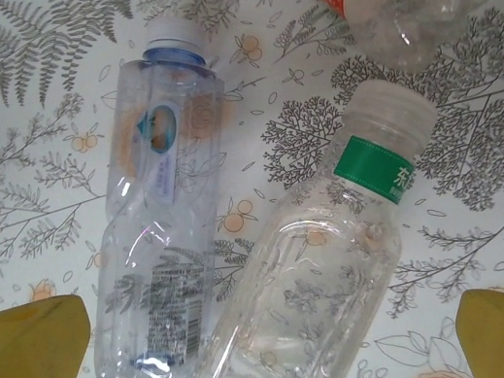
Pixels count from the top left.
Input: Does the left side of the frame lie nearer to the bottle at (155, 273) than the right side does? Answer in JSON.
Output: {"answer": "yes"}
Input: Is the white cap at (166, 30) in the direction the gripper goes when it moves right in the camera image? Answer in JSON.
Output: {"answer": "no"}
